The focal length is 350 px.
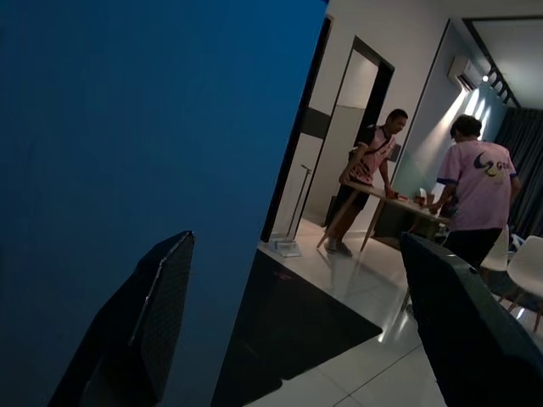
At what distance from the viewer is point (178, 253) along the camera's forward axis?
9.3 cm

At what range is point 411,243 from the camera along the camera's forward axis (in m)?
0.099

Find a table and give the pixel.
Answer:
(399,202)

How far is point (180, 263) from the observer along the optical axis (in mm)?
95

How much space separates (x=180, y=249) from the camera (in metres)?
0.095

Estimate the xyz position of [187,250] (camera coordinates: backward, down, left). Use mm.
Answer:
(-104, 14, 26)

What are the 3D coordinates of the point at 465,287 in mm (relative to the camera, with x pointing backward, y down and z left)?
(-76, 19, -42)

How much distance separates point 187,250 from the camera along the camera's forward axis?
4.03 inches

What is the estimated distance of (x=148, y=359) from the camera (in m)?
0.072

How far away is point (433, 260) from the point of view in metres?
0.087

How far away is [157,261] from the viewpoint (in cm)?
8.4

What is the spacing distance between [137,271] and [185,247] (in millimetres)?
17
